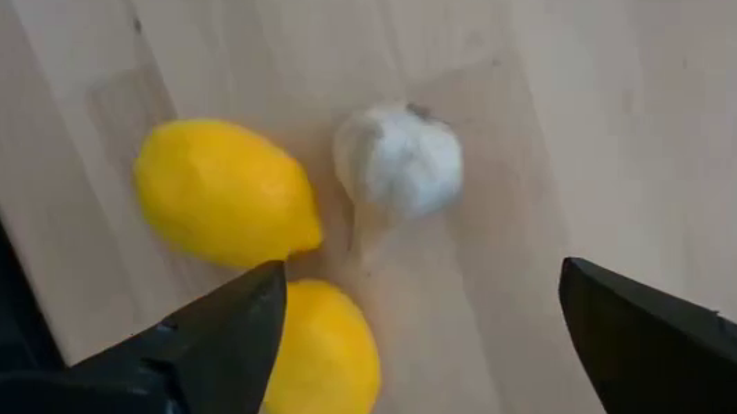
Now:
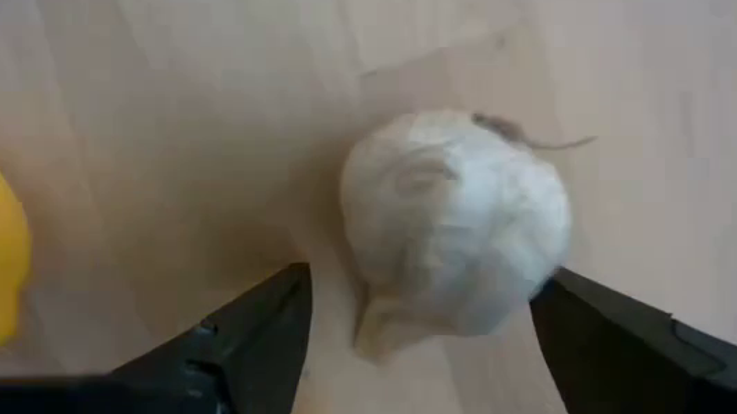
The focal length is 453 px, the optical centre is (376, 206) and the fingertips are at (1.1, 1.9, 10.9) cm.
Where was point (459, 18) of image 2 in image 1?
[467, 43]
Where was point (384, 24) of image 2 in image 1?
[420, 50]
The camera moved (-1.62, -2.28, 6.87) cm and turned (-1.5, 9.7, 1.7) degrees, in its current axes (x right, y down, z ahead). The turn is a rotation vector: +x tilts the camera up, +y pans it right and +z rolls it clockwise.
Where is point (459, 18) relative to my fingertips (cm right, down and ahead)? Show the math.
In image 1: (467, 43)
Lens distortion: small
With the camera's turn undone = (467, 43) rotated by (1.5, -9.7, -1.7) degrees = (385, 31)
Disparity in x = 385 - 459 = -74 px
Pixels from centre = 385 - 376 = 9 px
Depth = (focal length × move right - pixels from centre × move ahead) / disparity = (453 × (-1.62) - 9 × 6.87) / (-74) = (-733.86 - 61.83) / (-74) = -795.69 / (-74) = 10.8 cm
Right of the camera = (x - centre x) × depth / focal length = (459 - 376) × 10.8 / 453 = 2.0 cm
Down from the camera = (y - centre y) × depth / focal length = (18 - 206) × 10.8 / 453 = -4.5 cm
From the fingertips = (right, down, depth) - fingertips = (2.0, -4.5, 10.8) - (1.1, 1.9, 10.9) = (0.9, -6.4, -0.1) cm
Between the fingers? no
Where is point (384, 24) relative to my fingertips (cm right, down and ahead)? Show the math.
In image 1: (420, 50)
Lens distortion: small
With the camera's turn undone = (420, 50) rotated by (1.5, -9.7, -1.7) degrees = (338, 37)
Disparity in x = 338 - 384 = -46 px
Pixels from centre = 338 - 376 = -38 px
Depth = (focal length × move right - pixels from centre × move ahead) / disparity = (453 × (-1.62) - (-38) × 6.87) / (-46) = (-733.86 - (-261.06)) / (-46) = -472.8 / (-46) = 10.3 cm
Right of the camera = (x - centre x) × depth / focal length = (384 - 376) × 10.3 / 453 = 0.2 cm
Down from the camera = (y - centre y) × depth / focal length = (24 - 206) × 10.3 / 453 = -4.1 cm
From the fingertips = (right, down, depth) - fingertips = (0.2, -4.1, 10.3) - (1.1, 1.9, 10.9) = (-0.9, -6.0, -0.6) cm
Between the fingers? no
